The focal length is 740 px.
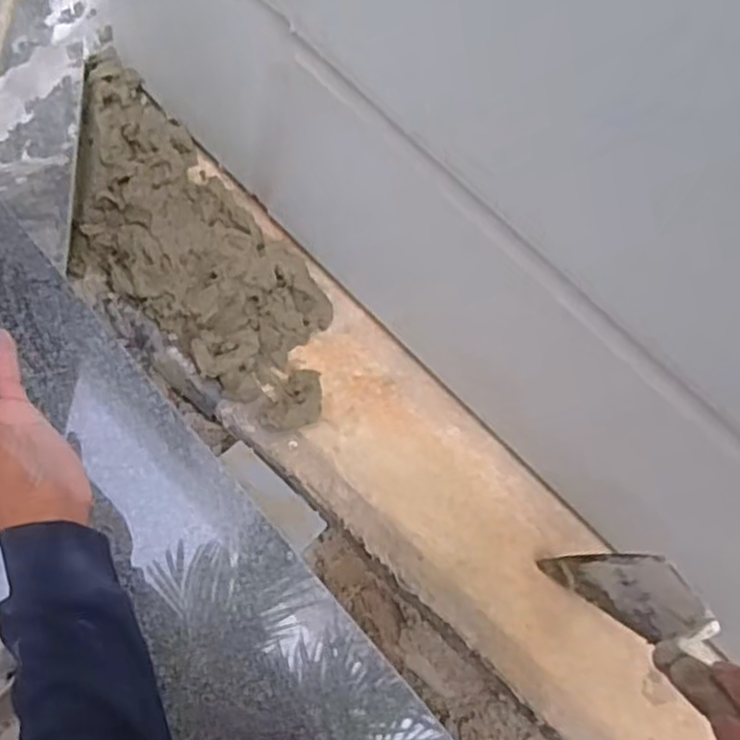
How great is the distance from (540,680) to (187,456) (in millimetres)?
358

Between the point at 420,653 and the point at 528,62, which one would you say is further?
the point at 420,653

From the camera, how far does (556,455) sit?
2.246 feet

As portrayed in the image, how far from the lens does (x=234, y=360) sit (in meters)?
0.675

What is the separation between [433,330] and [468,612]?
0.808 ft

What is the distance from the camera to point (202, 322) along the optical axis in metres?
0.689

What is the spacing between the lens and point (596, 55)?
20.23 inches

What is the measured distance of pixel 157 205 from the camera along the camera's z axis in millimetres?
728

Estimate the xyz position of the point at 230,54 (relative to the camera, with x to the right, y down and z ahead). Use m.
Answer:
(-0.118, -0.245, 0.649)

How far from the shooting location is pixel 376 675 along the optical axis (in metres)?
0.546

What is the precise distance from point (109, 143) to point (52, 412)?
11.81 inches

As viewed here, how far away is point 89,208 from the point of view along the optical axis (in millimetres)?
730

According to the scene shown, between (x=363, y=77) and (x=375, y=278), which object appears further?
(x=375, y=278)

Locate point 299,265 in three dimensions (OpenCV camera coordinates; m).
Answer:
(-0.070, -0.093, 0.730)

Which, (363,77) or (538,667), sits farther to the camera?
(538,667)

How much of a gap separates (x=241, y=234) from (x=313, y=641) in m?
0.393

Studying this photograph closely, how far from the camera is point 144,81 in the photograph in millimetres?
779

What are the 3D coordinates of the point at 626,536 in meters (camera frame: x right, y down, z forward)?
(0.208, 0.145, 0.676)

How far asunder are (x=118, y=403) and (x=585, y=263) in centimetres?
34.3

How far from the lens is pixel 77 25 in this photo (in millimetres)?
779

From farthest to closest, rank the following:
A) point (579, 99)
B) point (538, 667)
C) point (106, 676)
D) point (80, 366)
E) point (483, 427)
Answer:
point (483, 427) → point (538, 667) → point (80, 366) → point (579, 99) → point (106, 676)

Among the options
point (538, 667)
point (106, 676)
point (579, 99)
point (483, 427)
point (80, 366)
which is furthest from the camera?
point (483, 427)

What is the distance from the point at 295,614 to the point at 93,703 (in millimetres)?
223
